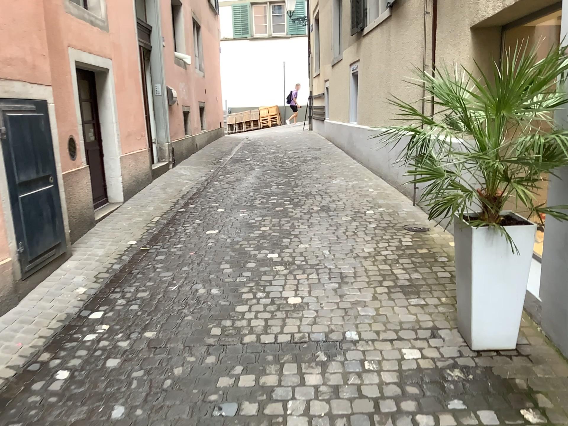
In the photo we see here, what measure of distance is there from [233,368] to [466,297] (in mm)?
1299

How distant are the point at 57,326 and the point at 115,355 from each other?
0.57 m

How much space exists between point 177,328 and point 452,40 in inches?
143

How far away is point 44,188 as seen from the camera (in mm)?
3652

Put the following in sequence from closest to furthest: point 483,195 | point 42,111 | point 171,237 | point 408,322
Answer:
point 483,195 → point 408,322 → point 42,111 → point 171,237

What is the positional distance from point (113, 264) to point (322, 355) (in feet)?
7.38

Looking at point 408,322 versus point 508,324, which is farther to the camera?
point 408,322

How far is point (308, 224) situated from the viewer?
196 inches

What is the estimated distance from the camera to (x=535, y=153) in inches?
84.7

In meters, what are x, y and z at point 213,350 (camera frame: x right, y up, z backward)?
(-0.38, -0.78, -2.68)

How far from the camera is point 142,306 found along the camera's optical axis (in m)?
3.26

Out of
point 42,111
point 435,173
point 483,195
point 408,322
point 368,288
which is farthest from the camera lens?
point 42,111

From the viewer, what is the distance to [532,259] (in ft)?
9.07

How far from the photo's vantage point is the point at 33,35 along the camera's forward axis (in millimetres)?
3551

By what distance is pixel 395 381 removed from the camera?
2.32 meters

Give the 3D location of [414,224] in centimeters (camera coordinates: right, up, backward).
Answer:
(140, -11, -488)

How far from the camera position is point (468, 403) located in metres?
2.14

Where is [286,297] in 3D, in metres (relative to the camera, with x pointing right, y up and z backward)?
(0.05, -0.59, -3.29)

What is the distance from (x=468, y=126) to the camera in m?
2.28

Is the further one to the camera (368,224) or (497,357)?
(368,224)

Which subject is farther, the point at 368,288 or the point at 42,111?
the point at 42,111

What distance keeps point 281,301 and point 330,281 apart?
1.55ft

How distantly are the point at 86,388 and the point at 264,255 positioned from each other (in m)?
2.00
